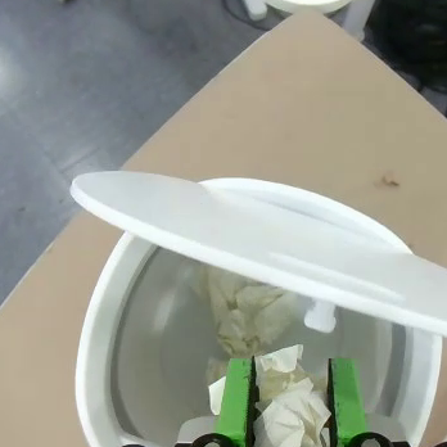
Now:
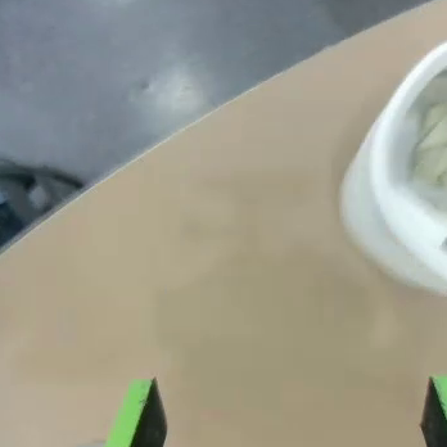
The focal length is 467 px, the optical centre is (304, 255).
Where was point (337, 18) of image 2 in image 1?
[192, 82]
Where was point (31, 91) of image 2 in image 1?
out of view
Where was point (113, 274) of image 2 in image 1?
out of view
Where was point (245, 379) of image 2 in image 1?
out of view
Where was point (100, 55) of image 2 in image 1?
out of view
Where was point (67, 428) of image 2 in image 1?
out of view
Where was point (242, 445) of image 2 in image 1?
out of view
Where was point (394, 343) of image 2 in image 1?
out of view
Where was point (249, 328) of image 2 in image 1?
out of view
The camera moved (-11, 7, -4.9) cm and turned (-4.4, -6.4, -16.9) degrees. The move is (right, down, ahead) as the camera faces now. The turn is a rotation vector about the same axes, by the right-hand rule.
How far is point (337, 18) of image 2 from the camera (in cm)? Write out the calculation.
Same point in image 1: (192, 82)
Lens distortion: too large to triangulate
Depth ≈ 126.2 cm
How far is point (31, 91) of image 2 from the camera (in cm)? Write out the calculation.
Same point in image 1: out of view, so can't triangulate
Depth ≈ 121.9 cm
